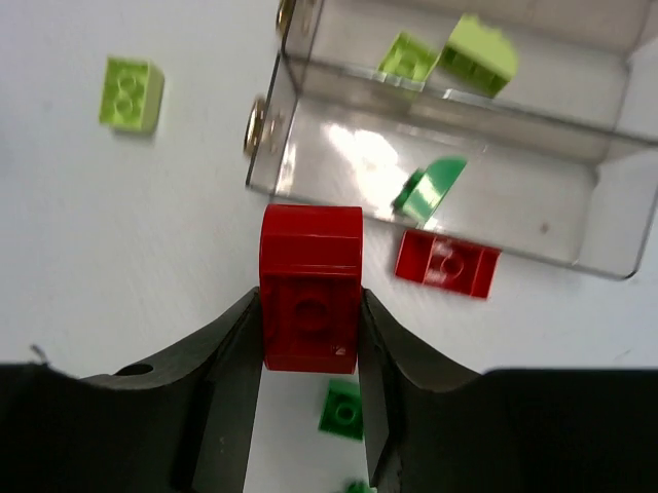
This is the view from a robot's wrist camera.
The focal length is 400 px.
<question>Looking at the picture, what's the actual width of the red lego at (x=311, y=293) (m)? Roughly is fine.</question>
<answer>about 0.03 m</answer>
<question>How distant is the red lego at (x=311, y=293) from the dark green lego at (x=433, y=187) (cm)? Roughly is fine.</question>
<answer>about 15 cm</answer>
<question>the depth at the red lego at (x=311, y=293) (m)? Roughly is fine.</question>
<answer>about 0.13 m</answer>
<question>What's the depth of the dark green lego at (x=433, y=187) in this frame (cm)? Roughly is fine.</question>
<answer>about 25 cm</answer>
